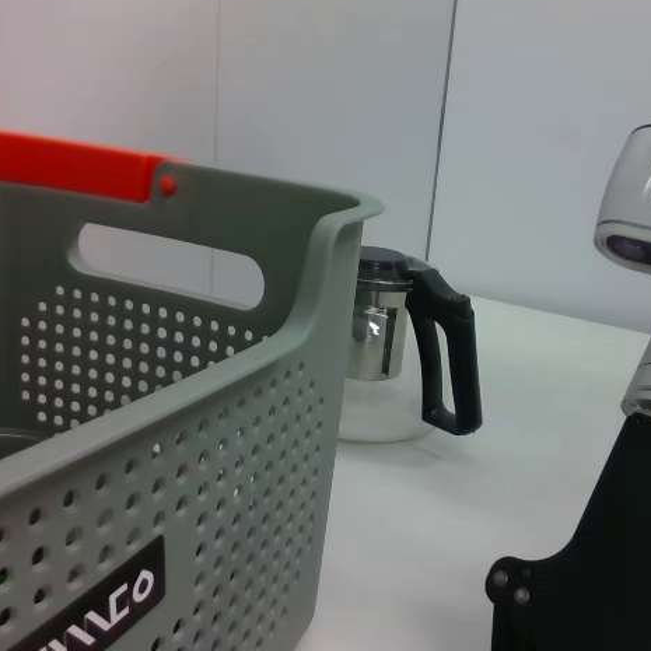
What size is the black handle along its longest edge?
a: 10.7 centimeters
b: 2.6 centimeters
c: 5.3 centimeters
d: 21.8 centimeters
a
